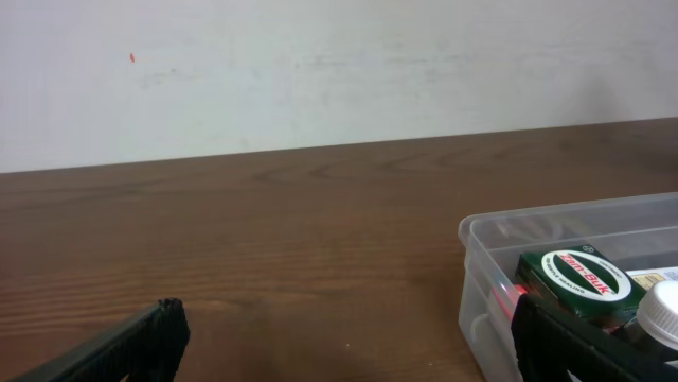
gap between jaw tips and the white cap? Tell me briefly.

roughly 0.167 metres

